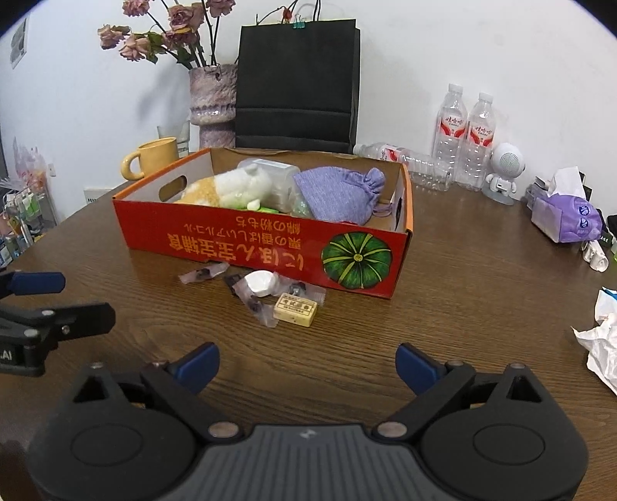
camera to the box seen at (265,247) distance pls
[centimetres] 25.5 centimetres, roughly.
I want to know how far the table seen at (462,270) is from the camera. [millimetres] The table seen at (462,270) sits about 301 millimetres away.
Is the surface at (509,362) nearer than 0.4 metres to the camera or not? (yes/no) Yes.
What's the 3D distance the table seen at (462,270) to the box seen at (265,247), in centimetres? approx 22.3 centimetres
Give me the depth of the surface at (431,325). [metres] The camera is 0.234 metres from the surface at (431,325).
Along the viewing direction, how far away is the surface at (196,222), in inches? Somewhere near 10.2 inches.
